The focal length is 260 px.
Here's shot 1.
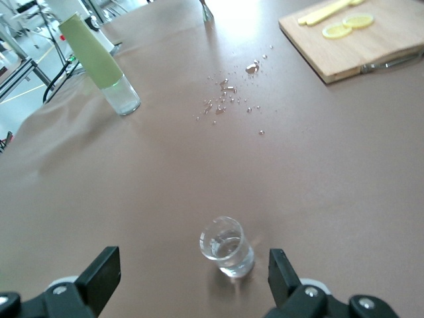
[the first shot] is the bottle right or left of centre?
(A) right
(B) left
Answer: B
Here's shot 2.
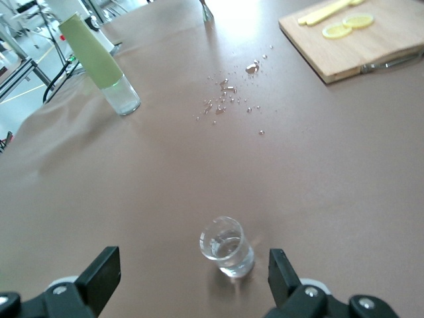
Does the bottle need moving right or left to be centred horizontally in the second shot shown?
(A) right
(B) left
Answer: A
